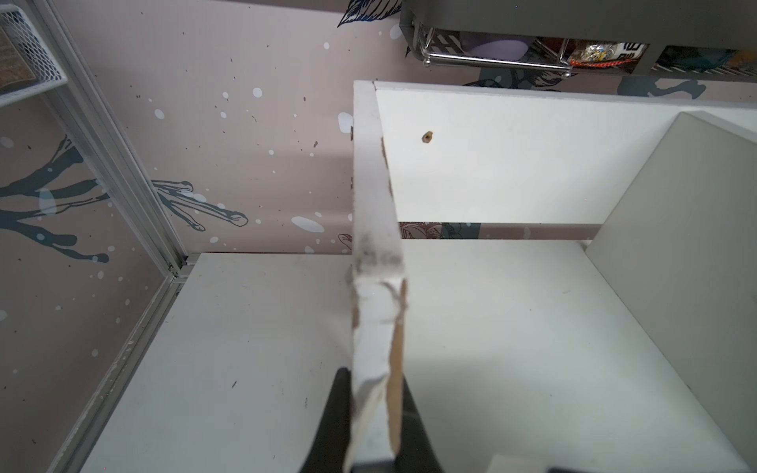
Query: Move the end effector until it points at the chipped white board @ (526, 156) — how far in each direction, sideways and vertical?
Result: right: 0.09 m / up: 0.05 m
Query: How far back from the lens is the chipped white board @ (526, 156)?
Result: 0.15 m
